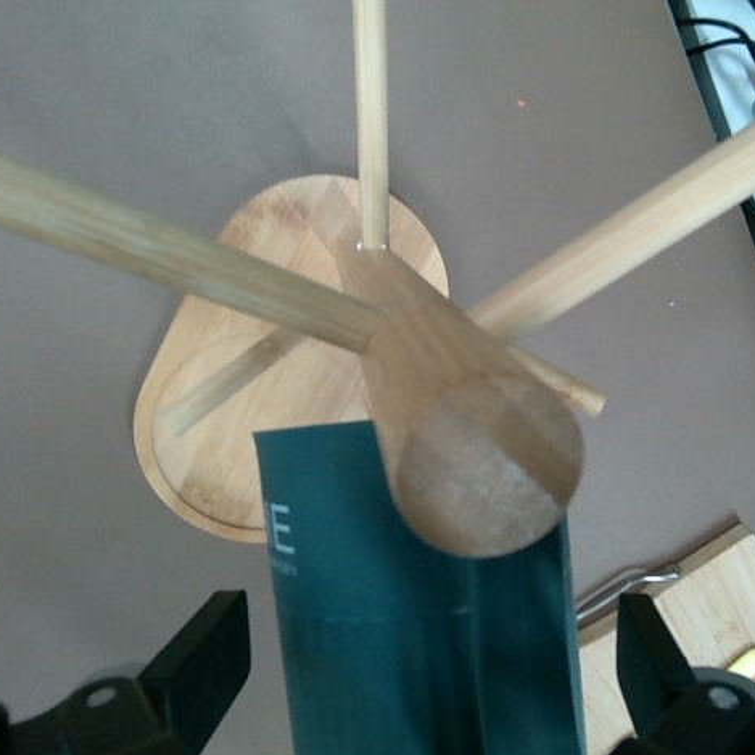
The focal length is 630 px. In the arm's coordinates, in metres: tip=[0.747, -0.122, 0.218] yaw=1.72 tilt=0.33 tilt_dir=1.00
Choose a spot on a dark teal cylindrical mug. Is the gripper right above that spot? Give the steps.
Dark teal cylindrical mug: at (432, 660)
Spot straight below the gripper: (362, 398)
Error right in the image ≈ -0.008 m, after correcting for the viewing angle (in raw pixels, the point is right of the landing spot)
Error up in the image ≈ 0.027 m, after correcting for the viewing angle (in raw pixels, the point is below the landing spot)
Image right, in the arm's axes = (cos(yaw), sin(yaw)) = (cos(1.72), sin(1.72)) = (-0.149, 0.989)
Image up, in the arm's axes = (-sin(yaw), cos(yaw)) = (-0.989, -0.149)
Move = error right × image right + error up × image up = -0.008 × (-0.149, 0.989) + 0.027 × (-0.989, -0.149) = (-0.026, -0.012) m
New position = tip + move = (0.747, -0.122) + (-0.026, -0.012) = (0.721, -0.134) m
Length of the move = √((-0.026)² + (-0.012)²) = 0.029 m
Lined up (within 0.02 m)? 0.029 ≥ 0.02, so no
